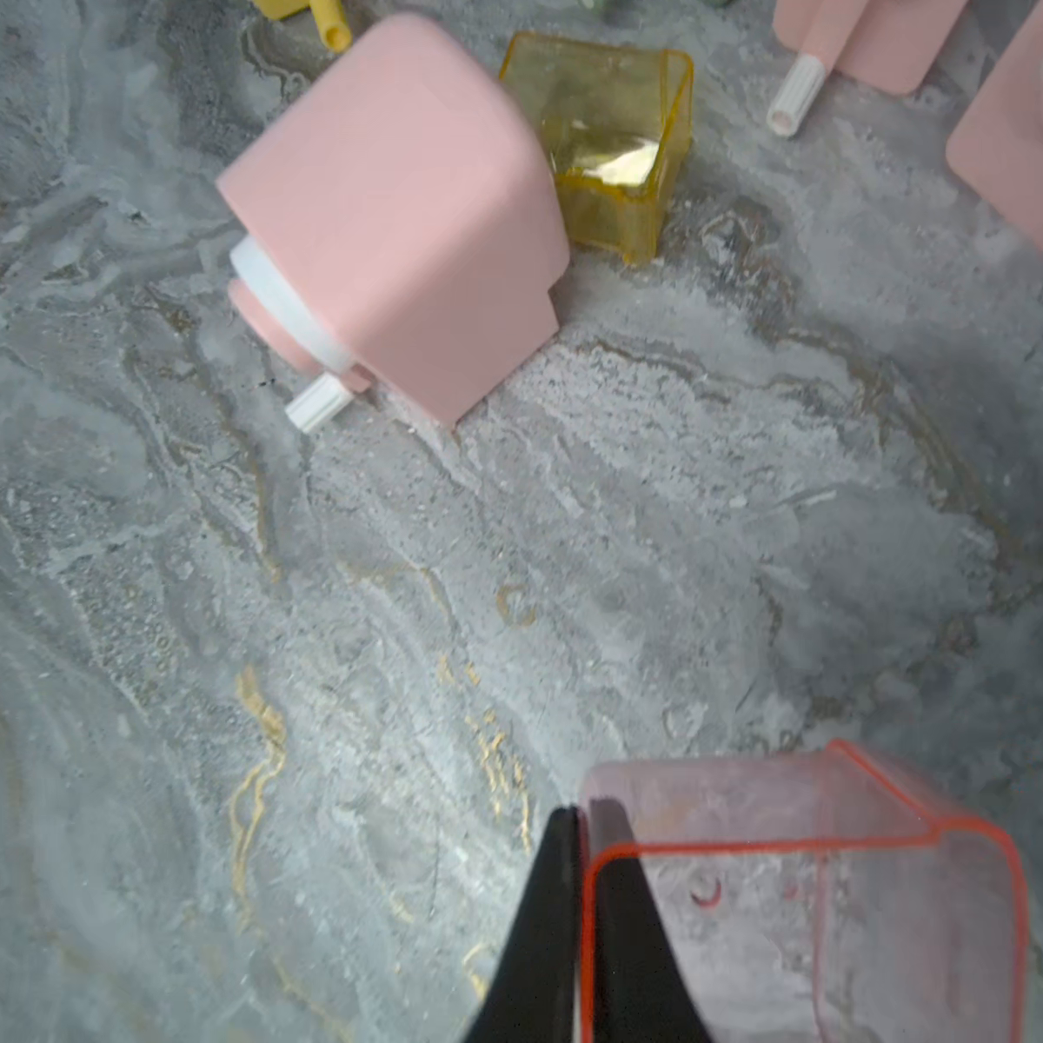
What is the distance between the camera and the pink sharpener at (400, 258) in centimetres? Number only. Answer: 12.4
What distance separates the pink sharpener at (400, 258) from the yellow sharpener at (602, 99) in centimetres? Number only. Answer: 10.6
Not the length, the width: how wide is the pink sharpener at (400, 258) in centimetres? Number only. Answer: 7.4
